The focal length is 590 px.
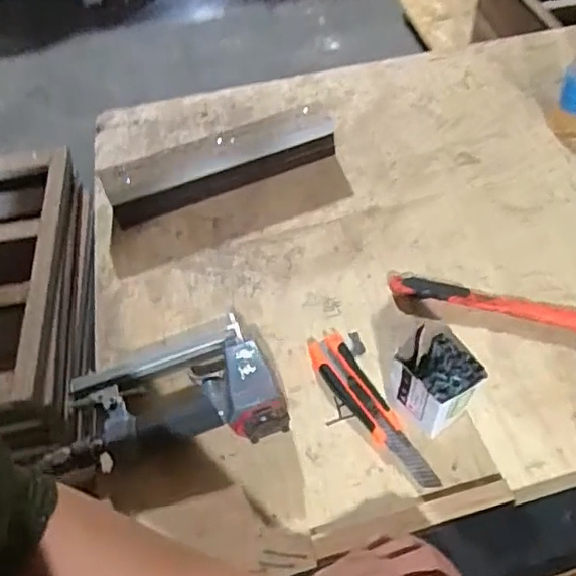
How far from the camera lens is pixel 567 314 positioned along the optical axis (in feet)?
2.055

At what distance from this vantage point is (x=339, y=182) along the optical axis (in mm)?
802

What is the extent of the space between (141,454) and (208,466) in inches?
2.56

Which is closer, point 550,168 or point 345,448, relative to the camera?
point 345,448

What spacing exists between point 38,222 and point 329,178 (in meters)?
0.570

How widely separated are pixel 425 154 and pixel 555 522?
1.686ft

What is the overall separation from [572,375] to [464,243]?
7.89 inches

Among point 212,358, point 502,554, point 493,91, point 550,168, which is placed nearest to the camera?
point 502,554

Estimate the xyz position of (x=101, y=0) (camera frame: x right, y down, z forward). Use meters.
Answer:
(-0.771, -1.191, 2.457)

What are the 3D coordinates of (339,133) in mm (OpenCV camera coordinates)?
(80, -237, 892)

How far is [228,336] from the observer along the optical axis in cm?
62.1

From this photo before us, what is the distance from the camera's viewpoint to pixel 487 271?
690mm

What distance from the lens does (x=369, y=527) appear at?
0.513 m

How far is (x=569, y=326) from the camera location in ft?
2.036

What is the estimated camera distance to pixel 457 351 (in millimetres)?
518

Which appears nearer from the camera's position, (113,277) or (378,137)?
(113,277)

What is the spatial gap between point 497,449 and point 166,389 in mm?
338

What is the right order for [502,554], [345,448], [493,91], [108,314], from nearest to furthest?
[502,554]
[345,448]
[108,314]
[493,91]

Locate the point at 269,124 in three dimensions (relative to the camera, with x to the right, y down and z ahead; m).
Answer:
(-0.025, -0.220, 0.786)

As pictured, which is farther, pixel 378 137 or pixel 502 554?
pixel 378 137

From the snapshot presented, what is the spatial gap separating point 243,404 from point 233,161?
1.176ft

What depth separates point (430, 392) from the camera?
1.652ft

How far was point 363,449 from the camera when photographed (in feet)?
1.845
